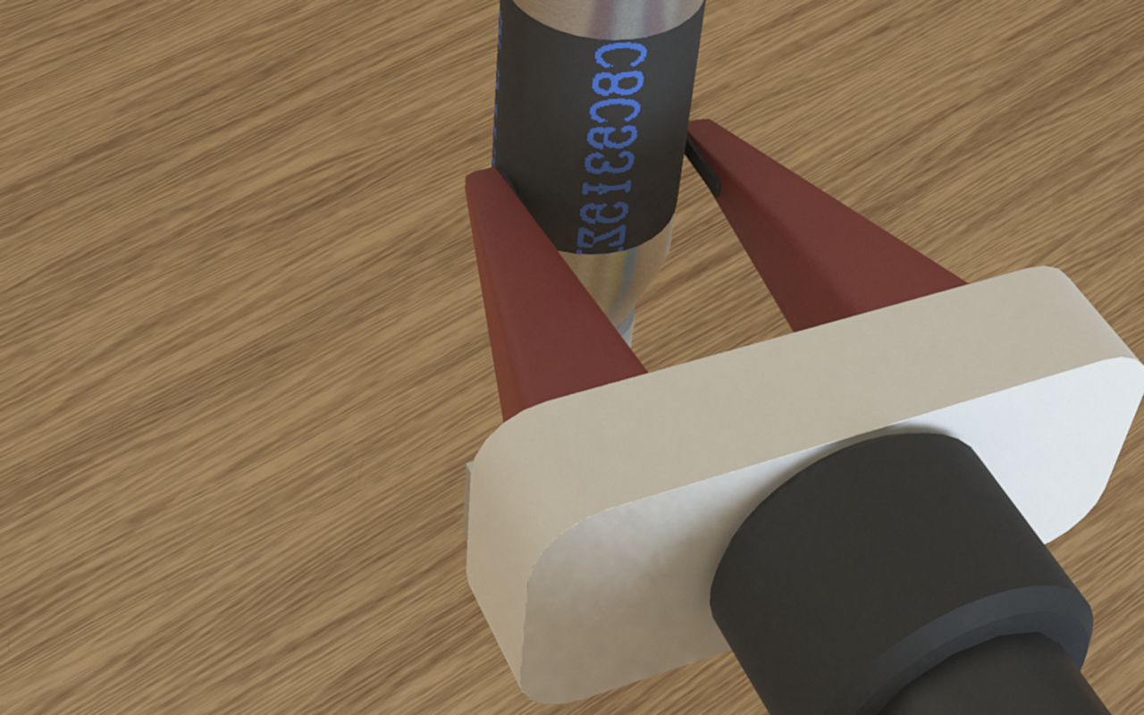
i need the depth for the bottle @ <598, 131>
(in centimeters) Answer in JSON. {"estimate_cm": 40.5}
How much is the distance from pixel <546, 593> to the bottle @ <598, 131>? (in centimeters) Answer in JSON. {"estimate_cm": 11.0}
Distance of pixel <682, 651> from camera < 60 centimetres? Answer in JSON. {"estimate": true}
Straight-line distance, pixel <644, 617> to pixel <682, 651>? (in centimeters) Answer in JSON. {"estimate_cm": 1.8}
